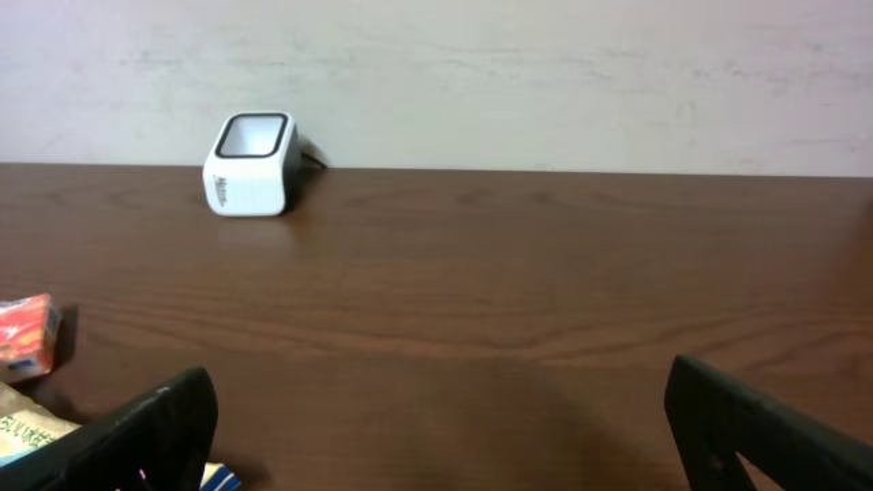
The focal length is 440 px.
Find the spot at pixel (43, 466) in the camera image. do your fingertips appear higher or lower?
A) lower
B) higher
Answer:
B
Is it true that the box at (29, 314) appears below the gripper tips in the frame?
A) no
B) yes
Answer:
A
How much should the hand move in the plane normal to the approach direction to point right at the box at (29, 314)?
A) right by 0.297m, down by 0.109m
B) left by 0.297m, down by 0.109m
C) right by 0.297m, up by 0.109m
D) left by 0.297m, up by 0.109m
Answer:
B
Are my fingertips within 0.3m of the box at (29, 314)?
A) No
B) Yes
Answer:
A
